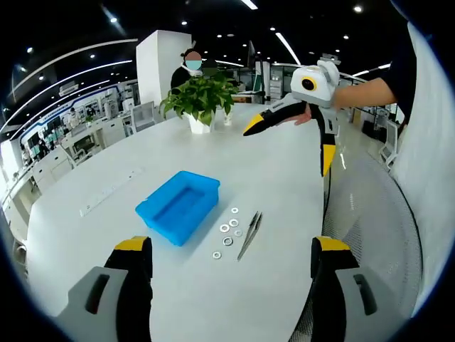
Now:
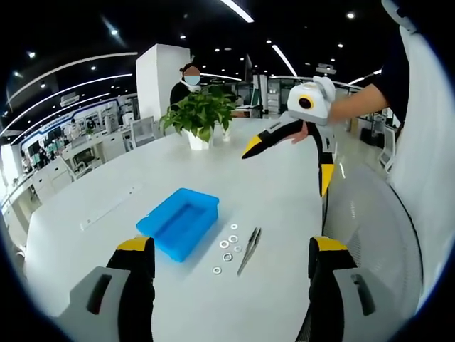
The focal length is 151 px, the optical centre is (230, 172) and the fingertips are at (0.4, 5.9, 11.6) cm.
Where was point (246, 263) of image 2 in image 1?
[247, 248]
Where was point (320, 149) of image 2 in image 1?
[323, 131]
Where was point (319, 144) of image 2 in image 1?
[322, 125]
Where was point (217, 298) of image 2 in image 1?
[216, 283]
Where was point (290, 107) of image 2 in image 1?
[293, 88]
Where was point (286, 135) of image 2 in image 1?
[288, 116]
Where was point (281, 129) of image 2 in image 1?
[283, 109]
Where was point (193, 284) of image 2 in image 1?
[192, 269]
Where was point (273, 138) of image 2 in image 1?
[275, 118]
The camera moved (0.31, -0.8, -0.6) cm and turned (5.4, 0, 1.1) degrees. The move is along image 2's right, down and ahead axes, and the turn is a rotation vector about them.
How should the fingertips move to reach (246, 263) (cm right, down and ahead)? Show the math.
Match in image 1: (247, 248)
Lens distortion: too large to triangulate
Estimated depth ≈ 23.9 cm
Right of the camera ≈ 3.1 cm
Down from the camera ≈ 16.9 cm
From the fingertips = (right, down, depth) − fingertips = (3.1, 16.9, 23.9) − (0.4, 5.9, 11.6) = (2.7, 11.0, 12.3) cm
Is that point where the fingertips would close? no
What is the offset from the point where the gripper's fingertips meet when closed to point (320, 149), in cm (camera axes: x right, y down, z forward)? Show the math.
Match in image 1: (323, 131)
Lens distortion: too large to triangulate
Estimated depth ≈ 21.4 cm
Right of the camera ≈ 15.0 cm
Down from the camera ≈ -3.6 cm
From the fingertips = (right, down, depth) − fingertips = (15.0, -3.6, 21.4) − (0.4, 5.9, 11.6) = (14.6, -9.5, 9.8) cm
Is that point where the fingertips would close? no
